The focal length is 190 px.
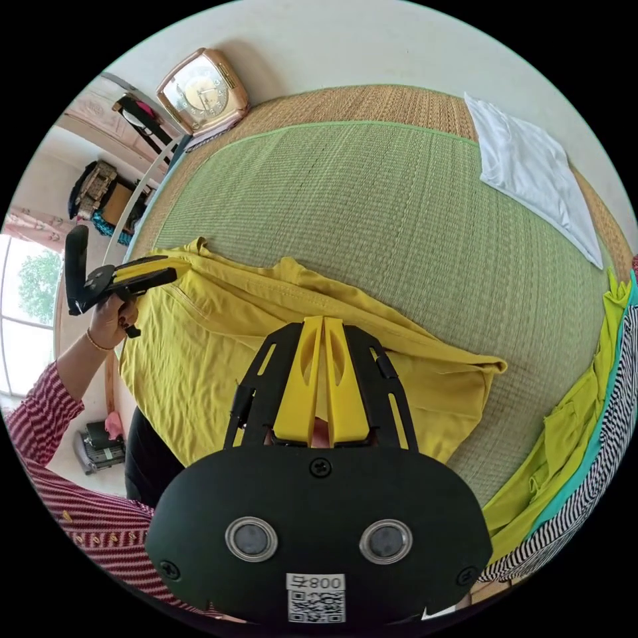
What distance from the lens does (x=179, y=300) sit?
10.93 inches

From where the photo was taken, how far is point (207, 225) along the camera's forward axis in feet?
0.957

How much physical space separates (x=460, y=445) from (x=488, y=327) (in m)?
0.126

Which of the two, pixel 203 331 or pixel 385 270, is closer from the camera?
pixel 385 270

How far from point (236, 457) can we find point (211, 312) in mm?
252

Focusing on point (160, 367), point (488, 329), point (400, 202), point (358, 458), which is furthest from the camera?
point (160, 367)

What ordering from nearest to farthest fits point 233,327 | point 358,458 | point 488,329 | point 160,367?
point 358,458 < point 488,329 < point 233,327 < point 160,367

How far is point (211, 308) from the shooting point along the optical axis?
0.812 ft

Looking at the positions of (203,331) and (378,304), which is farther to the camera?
(203,331)

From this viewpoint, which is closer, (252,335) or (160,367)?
(252,335)

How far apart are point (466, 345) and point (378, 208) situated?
18.1 cm

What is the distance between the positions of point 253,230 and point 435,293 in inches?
10.09

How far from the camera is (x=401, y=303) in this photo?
0.177 metres

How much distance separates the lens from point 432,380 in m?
0.151

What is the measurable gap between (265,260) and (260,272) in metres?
0.018

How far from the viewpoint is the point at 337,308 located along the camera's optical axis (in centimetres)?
18.3

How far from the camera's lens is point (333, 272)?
20.2cm

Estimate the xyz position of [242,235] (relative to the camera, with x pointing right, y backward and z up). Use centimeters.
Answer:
(-12.4, -25.4, 13.7)

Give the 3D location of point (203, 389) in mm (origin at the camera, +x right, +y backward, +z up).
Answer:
(-181, -237, -98)

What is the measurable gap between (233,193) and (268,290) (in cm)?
24.1

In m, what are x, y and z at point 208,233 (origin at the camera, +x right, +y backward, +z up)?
(-0.214, -0.286, 0.169)

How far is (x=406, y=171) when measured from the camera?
0.604ft

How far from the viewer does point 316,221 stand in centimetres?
21.5
